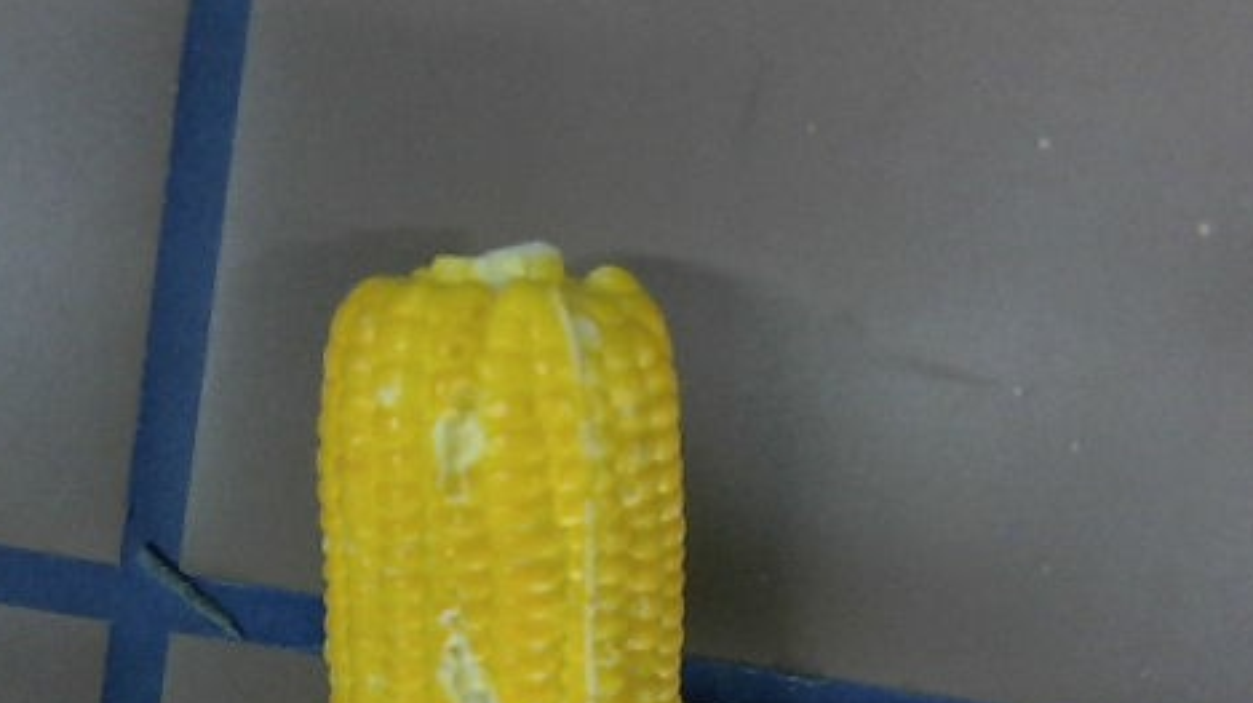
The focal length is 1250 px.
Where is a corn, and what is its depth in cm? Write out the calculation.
Location: (508, 696)
Endpoints: (329, 684), (679, 684)
Apparent size = 679 - 329 = 350 px
Real size ~ 5.1 cm
Depth = focal length * real size / apparent size = 1250 * 5.1 / 350 = 18.2 cm
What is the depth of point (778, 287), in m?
0.199
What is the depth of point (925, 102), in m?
0.193
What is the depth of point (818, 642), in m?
0.211
